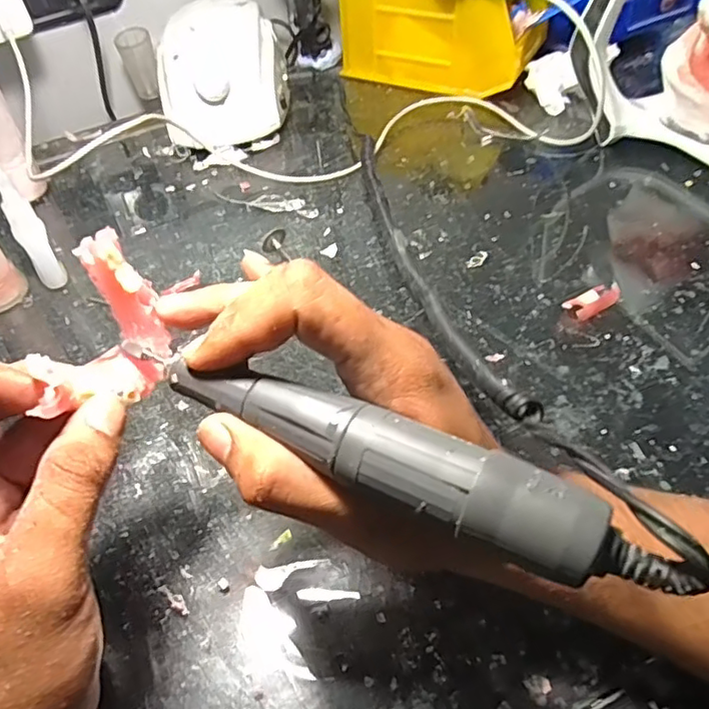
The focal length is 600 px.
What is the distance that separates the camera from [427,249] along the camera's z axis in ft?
1.416

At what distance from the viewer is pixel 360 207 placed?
46.5 centimetres

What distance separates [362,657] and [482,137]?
43.6 centimetres

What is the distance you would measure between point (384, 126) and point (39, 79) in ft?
1.042

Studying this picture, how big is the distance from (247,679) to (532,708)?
0.391 feet

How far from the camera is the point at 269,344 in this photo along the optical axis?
0.184 m

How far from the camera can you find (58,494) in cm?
17.5

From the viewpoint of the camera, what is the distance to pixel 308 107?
572mm

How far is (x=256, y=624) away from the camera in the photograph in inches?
10.29

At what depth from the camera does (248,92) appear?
507 millimetres

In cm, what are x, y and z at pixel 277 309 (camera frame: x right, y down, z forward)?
(-2.3, -1.3, 17.8)

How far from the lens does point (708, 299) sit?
1.265 feet

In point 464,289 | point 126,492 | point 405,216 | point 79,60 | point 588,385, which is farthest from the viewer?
point 79,60

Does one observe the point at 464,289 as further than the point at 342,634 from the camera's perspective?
Yes

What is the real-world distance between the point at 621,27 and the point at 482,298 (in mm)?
335

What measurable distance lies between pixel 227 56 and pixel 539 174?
27.1cm

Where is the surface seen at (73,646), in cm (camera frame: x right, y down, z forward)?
(-8.6, 8.9, 17.2)

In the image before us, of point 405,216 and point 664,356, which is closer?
point 664,356

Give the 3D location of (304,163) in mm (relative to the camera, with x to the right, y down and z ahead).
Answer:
(-43, -162, 518)

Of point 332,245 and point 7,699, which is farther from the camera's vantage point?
point 332,245

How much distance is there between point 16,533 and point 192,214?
34.3 cm

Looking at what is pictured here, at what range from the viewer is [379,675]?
24.8 cm

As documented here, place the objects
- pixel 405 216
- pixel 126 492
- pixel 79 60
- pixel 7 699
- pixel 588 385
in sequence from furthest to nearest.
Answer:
pixel 79 60
pixel 405 216
pixel 588 385
pixel 126 492
pixel 7 699
